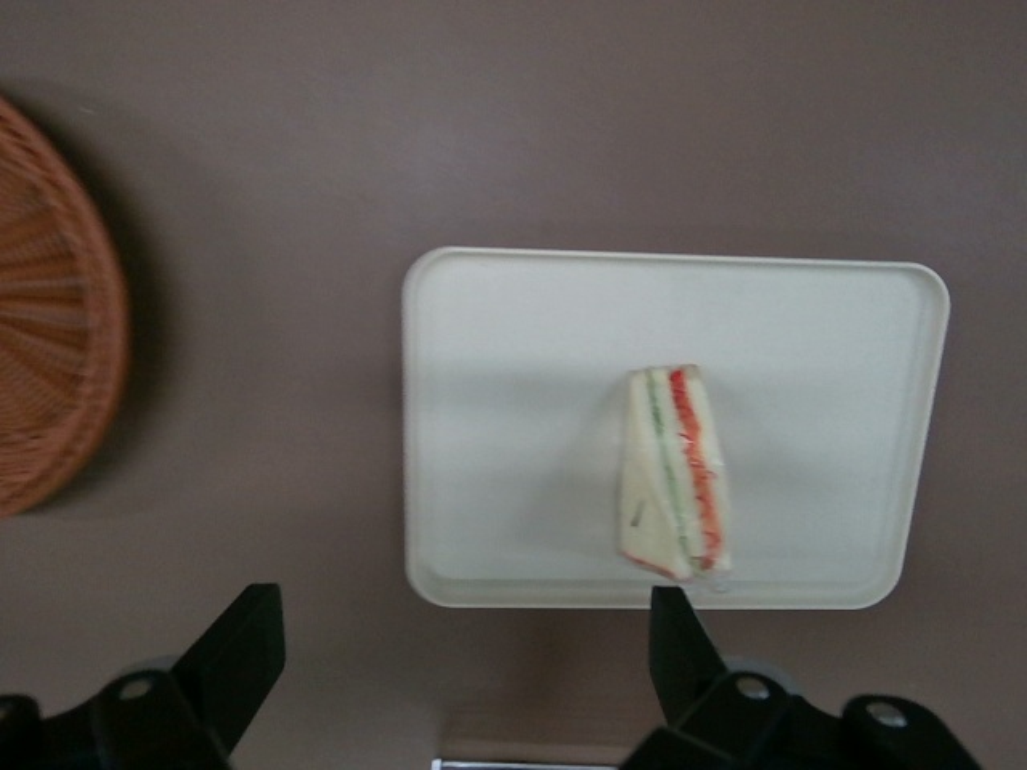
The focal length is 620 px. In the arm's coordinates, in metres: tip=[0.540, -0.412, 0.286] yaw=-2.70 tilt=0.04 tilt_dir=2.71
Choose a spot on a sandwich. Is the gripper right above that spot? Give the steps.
Sandwich: at (679, 470)
Where the gripper would land: (487, 388)
Gap right in the picture ≈ 0.124 m
Gap up in the picture ≈ -0.046 m
Picture right, in the arm's axes = (cos(yaw), sin(yaw)) = (cos(-2.70), sin(-2.70)) = (-0.904, -0.427)
Picture up, in the arm's axes = (-sin(yaw), cos(yaw)) = (0.427, -0.904)
Move = gap right × picture right + gap up × picture up = 0.124 × (-0.904, -0.427) + (-0.046) × (0.427, -0.904) = (-0.132, -0.011) m
Goal = tip + move = (0.540, -0.412) + (-0.132, -0.011) = (0.408, -0.423) m
Distance to move = √((-0.132)² + (-0.011)²) = 0.132 m
Lined up (within 0.02 m)? 0.132 ≥ 0.02, so no
